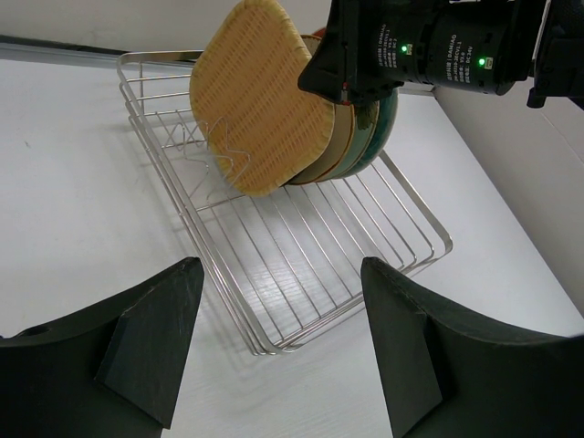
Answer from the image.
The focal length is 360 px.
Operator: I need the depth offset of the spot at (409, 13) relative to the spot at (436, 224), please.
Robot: -26.2 centimeters
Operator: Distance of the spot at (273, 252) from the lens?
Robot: 48.9 centimeters
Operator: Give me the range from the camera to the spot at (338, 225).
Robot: 56.1 centimeters
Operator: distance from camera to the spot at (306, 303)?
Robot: 46.8 centimeters
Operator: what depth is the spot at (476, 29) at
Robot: 22.0 centimeters
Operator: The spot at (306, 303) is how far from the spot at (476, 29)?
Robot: 34.9 centimeters
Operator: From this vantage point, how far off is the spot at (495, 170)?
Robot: 84.8 centimeters
